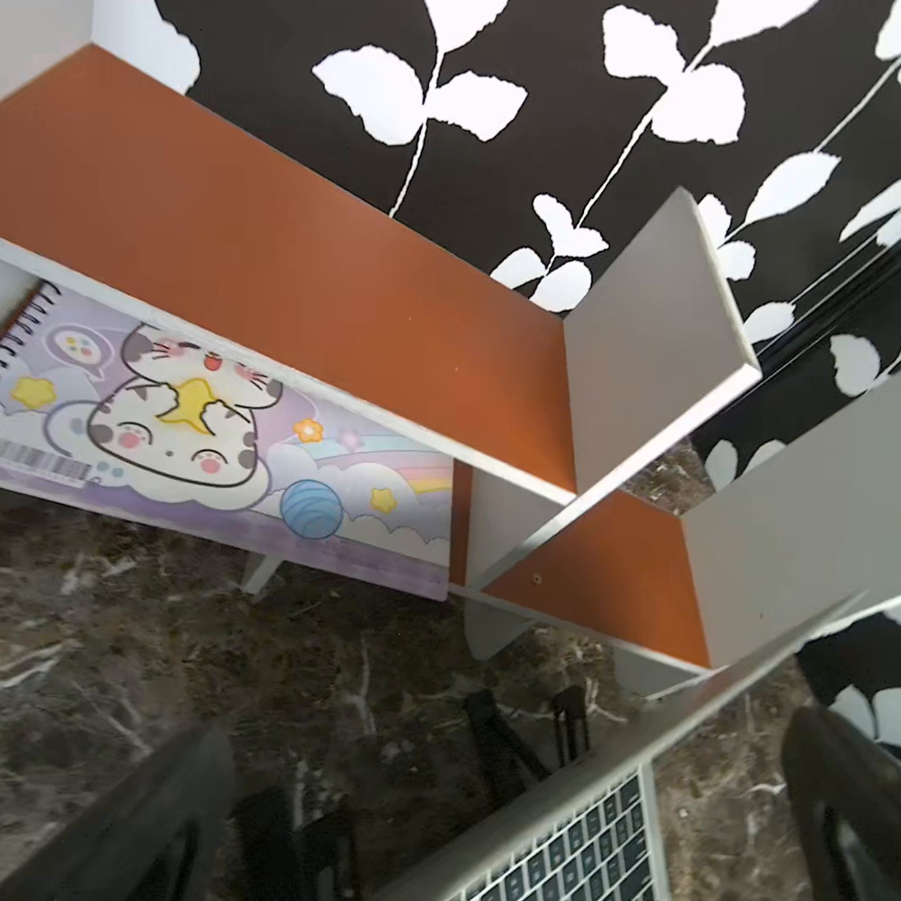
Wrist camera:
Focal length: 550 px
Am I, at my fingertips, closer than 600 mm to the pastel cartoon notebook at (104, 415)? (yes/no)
Yes
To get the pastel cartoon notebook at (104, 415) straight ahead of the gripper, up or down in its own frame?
Down
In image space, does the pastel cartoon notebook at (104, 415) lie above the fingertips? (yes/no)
Yes
